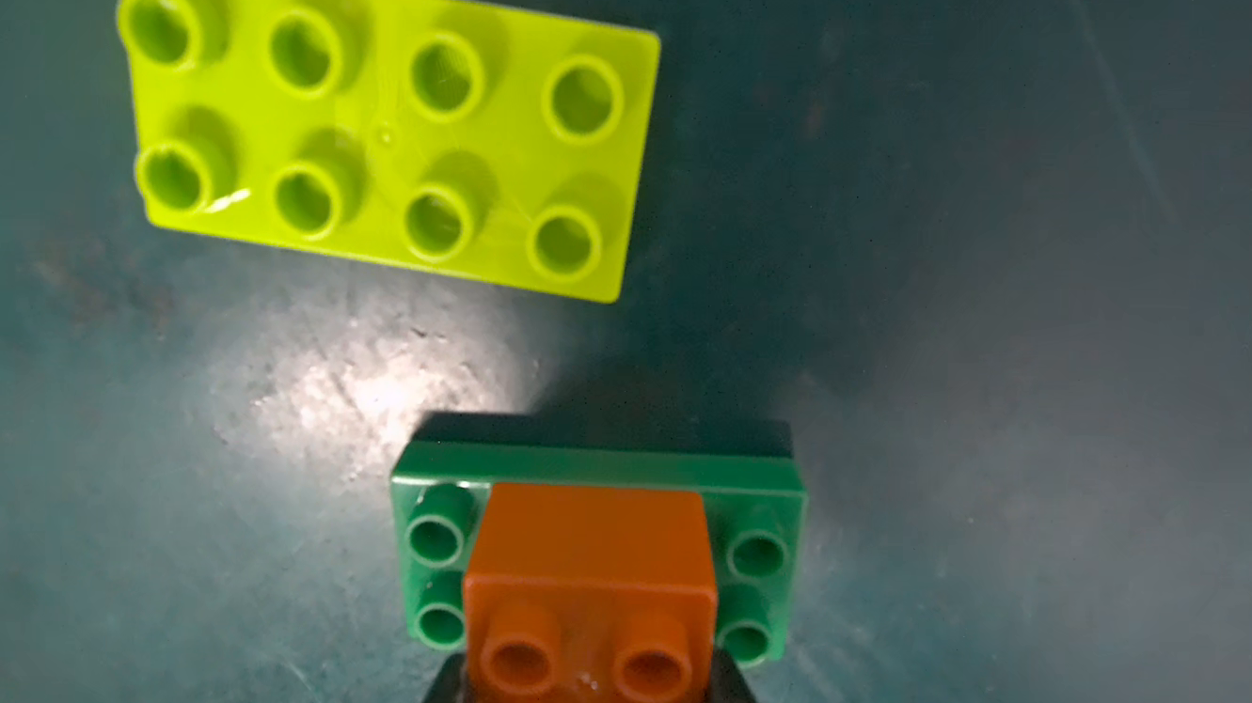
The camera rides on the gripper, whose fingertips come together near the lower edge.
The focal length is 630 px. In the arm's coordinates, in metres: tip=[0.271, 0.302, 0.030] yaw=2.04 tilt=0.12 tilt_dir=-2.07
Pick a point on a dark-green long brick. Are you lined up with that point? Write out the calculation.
Dark-green long brick: pixel (591, 461)
Spot straight below the gripper: (572, 695)
Offset right in the picture ≈ 0.001 m
Offset up in the picture ≈ 0.027 m
Picture right, in the arm's axes = (cos(yaw), sin(yaw)) = (cos(2.04), sin(2.04)) = (-0.452, 0.892)
Picture up, in the arm's axes = (-sin(yaw), cos(yaw)) = (-0.892, -0.452)
Move = offset right · picture right + offset up · picture up = 0.001 · (-0.452, 0.892) + 0.027 · (-0.892, -0.452) = (-0.025, -0.011) m
Goal = tip + move = (0.271, 0.302) + (-0.025, -0.011) = (0.246, 0.291) m
Distance to move = √((-0.025)² + (-0.011)²) = 0.027 m
Lined up (within 0.02 m)? 0.027 ≥ 0.02, so no
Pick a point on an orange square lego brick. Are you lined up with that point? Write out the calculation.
Orange square lego brick: pixel (591, 560)
Spot straight below the gripper: (572, 695)
Offset right in the picture ≈ 0.002 m
Offset up in the picture ≈ 0.027 m
Picture right, in the arm's axes = (cos(yaw), sin(yaw)) = (cos(2.04), sin(2.04)) = (-0.452, 0.892)
Picture up, in the arm's axes = (-sin(yaw), cos(yaw)) = (-0.892, -0.452)
Move = offset right · picture right + offset up · picture up = 0.002 · (-0.452, 0.892) + 0.027 · (-0.892, -0.452) = (-0.025, -0.010) m
Goal = tip + move = (0.271, 0.302) + (-0.025, -0.010) = (0.246, 0.292) m
Distance to move = √((-0.025)² + (-0.010)²) = 0.027 m
Lined up (within 0.02 m)? 0.027 ≥ 0.02, so no
